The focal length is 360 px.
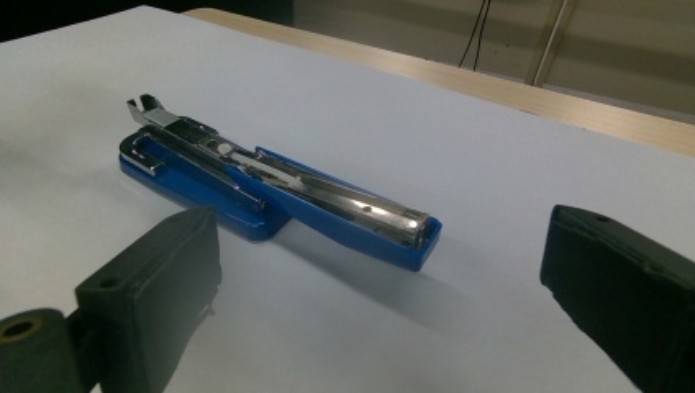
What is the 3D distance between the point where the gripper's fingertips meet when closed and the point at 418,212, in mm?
45

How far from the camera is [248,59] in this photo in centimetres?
37.4

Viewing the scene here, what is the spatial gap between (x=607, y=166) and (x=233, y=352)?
258 millimetres

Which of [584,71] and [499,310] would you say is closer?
[499,310]

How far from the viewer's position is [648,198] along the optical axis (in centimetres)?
21.7

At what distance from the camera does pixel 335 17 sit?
4.979ft

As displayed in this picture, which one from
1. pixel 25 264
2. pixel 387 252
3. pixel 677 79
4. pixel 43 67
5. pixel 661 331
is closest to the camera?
pixel 661 331

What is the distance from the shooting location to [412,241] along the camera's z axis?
145 millimetres

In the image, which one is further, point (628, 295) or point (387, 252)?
point (387, 252)

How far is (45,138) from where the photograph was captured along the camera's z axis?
0.268 meters

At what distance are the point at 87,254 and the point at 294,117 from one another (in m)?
0.169

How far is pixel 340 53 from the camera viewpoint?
1.452 ft

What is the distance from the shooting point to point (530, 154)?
0.251 m

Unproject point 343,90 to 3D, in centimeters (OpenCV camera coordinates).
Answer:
(-0.3, -9.5, 32.3)

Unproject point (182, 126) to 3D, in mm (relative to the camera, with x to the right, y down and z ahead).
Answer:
(-104, -44, 225)

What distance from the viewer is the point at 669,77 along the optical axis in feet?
3.608

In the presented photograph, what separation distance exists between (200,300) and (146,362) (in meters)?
0.019

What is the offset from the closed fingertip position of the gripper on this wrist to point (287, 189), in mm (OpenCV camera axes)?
(-38, -10, 64)

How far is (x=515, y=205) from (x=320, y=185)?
0.121 metres

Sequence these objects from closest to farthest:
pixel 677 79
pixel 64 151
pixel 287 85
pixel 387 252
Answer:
pixel 387 252
pixel 64 151
pixel 287 85
pixel 677 79

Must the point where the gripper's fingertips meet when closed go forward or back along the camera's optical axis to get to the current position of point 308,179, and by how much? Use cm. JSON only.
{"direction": "forward", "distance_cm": 6.8}

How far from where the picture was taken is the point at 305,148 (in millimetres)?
258

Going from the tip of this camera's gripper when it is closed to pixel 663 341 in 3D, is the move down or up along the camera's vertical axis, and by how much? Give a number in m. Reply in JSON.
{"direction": "down", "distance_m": 0.019}

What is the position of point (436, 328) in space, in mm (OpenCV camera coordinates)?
(40, 59, 157)

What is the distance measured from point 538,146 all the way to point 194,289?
25.7cm

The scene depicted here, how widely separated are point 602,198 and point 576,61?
1.243 meters
